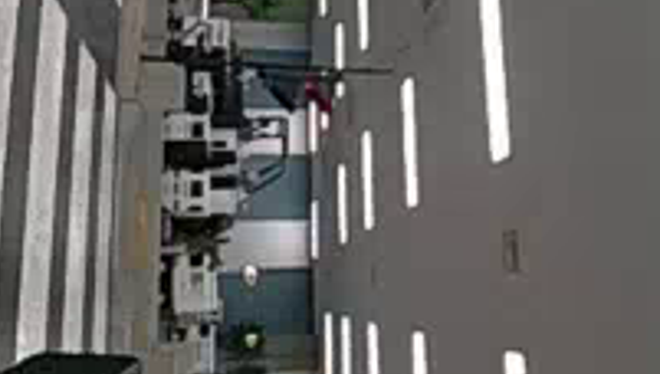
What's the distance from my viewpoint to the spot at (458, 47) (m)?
5.32 meters
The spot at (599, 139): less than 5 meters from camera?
yep
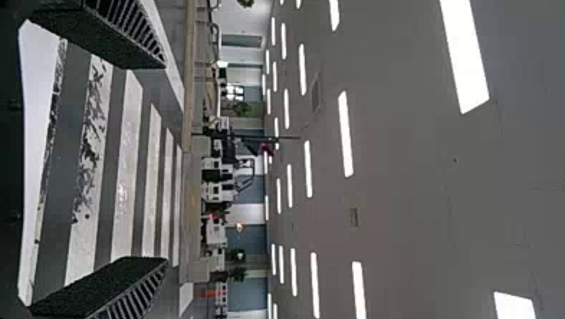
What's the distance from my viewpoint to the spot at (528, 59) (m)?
1.68 meters
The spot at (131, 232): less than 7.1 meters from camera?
yep
